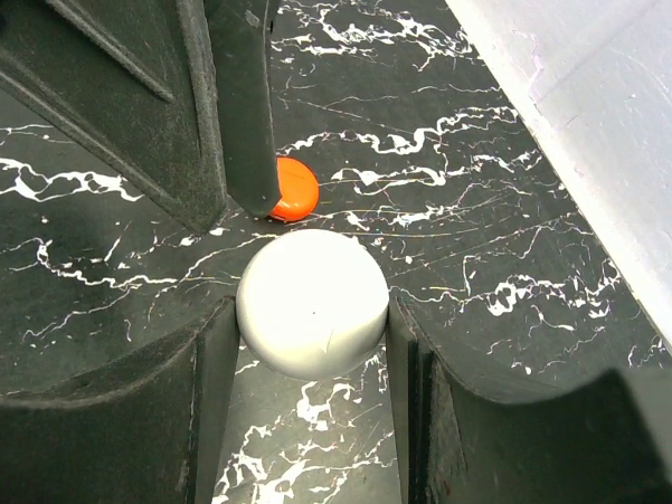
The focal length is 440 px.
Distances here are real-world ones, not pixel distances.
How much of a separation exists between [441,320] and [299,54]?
275 mm

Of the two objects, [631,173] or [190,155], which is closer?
[190,155]

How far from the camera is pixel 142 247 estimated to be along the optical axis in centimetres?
27.9

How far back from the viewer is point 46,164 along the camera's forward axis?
0.28 meters

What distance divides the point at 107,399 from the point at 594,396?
0.06 m

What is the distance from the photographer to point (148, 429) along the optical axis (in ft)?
0.24

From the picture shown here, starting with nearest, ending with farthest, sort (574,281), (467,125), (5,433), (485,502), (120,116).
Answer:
(5,433) < (485,502) < (120,116) < (574,281) < (467,125)

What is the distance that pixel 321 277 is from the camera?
13.4 centimetres

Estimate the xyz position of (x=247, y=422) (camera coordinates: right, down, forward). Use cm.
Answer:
(-5.2, 10.2, 26.0)

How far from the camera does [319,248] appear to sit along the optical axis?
137 mm

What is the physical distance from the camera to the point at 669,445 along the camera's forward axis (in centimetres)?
3.4

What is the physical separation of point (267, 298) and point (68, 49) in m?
0.08

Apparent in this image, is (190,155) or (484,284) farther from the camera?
(484,284)

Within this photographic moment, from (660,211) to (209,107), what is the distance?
1.674ft

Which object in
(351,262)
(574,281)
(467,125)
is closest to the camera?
(351,262)

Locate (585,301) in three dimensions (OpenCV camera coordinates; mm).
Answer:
(246, 49, 429)

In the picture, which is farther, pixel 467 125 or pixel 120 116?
pixel 467 125

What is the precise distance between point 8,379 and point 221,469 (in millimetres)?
120

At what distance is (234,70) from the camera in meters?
0.17

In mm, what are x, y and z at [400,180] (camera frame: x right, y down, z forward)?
(58, -64, 396)

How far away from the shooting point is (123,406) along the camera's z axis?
0.06 metres

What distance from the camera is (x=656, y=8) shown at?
0.42 metres

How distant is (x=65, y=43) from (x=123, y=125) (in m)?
0.02
